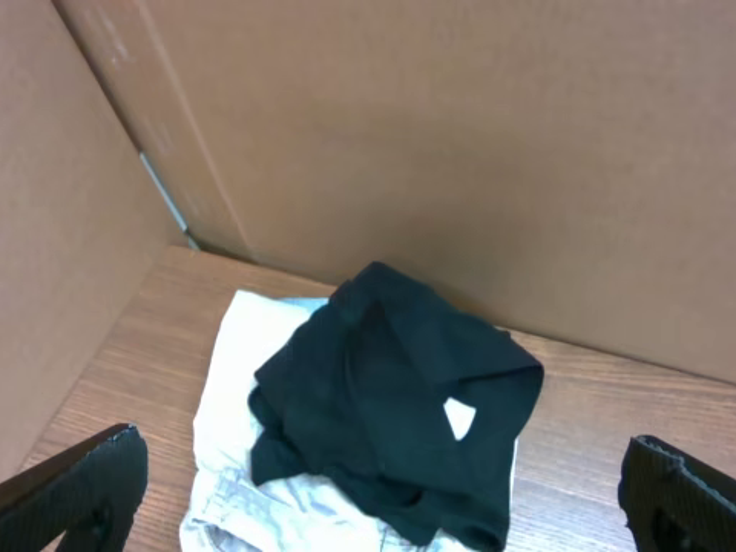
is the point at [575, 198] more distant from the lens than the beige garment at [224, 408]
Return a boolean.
false
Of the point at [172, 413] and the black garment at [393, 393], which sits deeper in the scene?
It's the point at [172, 413].
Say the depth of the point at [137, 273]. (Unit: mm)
624 mm.
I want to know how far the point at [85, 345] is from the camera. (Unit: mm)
The point at [85, 345] sits about 569 mm away.
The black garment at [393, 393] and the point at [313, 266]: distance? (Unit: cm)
Roughly 28.1 cm.
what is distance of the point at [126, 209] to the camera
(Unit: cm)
Maybe 57.2 cm.
